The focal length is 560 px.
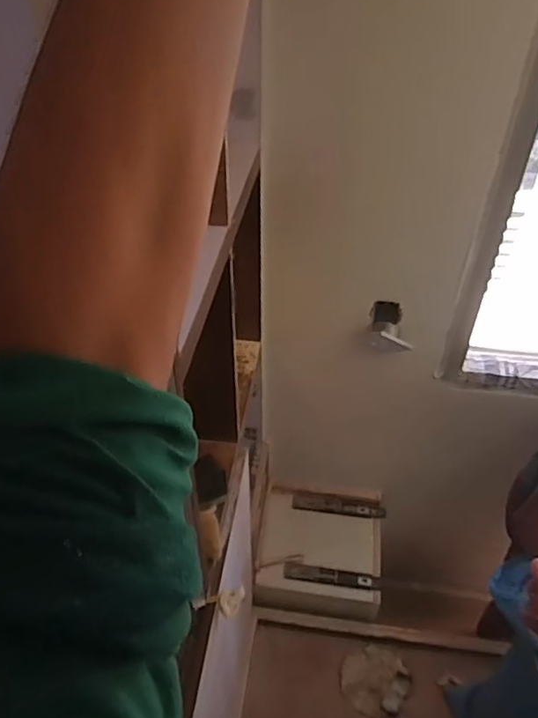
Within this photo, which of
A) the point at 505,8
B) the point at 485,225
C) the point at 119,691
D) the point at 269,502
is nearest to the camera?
the point at 119,691

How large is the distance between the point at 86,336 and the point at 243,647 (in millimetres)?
1411

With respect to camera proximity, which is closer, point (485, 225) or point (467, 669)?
point (485, 225)

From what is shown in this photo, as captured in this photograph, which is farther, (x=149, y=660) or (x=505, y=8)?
(x=505, y=8)

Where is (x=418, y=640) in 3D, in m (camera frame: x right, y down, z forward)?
(0.394, 0.745, 1.467)

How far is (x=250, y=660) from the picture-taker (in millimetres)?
1414

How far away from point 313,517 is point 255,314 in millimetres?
687

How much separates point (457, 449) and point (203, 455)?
816 mm

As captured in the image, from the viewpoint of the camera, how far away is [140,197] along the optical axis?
197 millimetres

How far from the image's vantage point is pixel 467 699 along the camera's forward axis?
51.83 inches

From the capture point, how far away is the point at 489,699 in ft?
4.247

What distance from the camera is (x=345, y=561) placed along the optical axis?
1541mm

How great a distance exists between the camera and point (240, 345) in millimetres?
1333

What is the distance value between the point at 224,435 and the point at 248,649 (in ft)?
2.228

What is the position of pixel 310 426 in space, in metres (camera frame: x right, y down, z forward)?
(0.119, 0.198, 1.621)

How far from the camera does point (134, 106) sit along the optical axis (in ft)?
0.616

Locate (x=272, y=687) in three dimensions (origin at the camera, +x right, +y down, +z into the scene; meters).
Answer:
(0.008, 0.829, 1.387)

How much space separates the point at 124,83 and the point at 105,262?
0.058m

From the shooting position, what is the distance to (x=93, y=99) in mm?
185

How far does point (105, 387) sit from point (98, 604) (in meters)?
0.069

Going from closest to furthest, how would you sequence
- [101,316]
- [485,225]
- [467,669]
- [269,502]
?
[101,316] < [485,225] < [467,669] < [269,502]

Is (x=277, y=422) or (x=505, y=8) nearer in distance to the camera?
(x=505, y=8)

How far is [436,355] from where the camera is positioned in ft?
4.655
